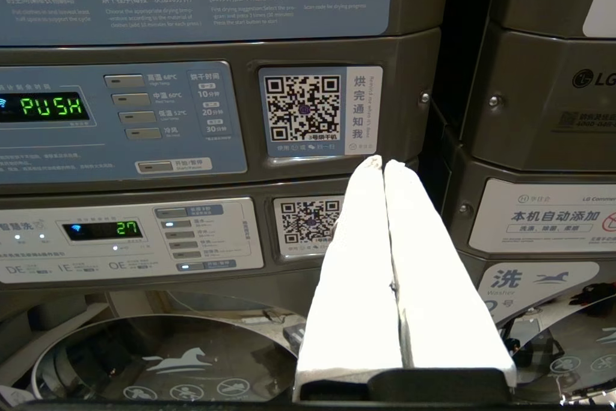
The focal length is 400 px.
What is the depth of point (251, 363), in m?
0.618
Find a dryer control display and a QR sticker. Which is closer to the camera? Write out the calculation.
Dryer control display: at (118, 241), depth ≈ 40.5 cm
QR sticker: at (302, 95), depth ≈ 32.7 cm
Compare the depths: 32.7 < 40.5
Closer to the camera: QR sticker
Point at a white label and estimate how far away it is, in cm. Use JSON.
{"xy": [537, 217], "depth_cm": 43.9}
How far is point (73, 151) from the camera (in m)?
0.333
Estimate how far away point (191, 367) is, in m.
0.608
